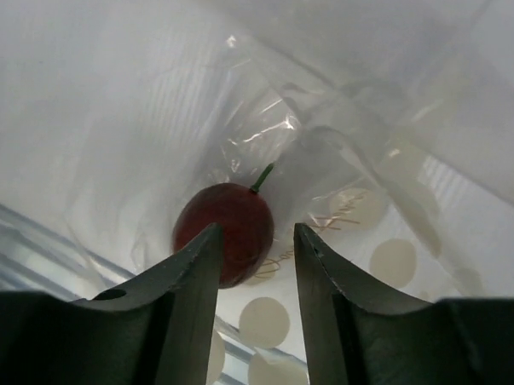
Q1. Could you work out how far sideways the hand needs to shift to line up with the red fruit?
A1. Left 1.6 centimeters

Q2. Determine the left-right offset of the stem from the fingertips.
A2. Right 0.5 centimeters

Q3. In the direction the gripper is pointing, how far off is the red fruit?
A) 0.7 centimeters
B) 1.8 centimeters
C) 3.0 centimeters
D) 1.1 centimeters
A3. C

